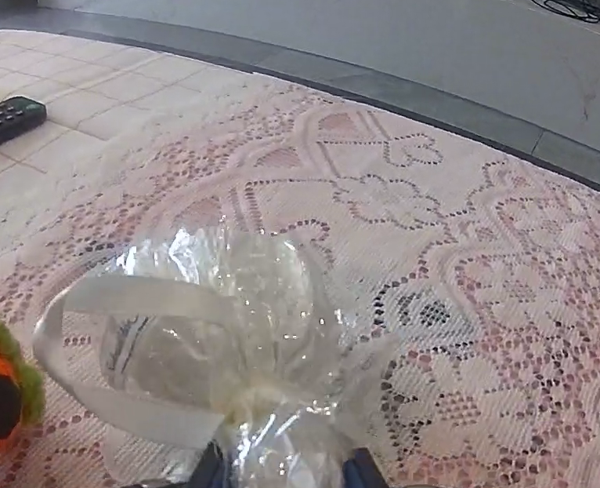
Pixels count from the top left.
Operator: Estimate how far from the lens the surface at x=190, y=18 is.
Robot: Close to 1.83 meters.
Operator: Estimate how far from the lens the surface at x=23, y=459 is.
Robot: Close to 0.17 meters.
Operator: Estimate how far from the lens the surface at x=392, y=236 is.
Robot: Close to 0.28 meters.
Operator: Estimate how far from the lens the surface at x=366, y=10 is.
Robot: Close to 1.51 meters.
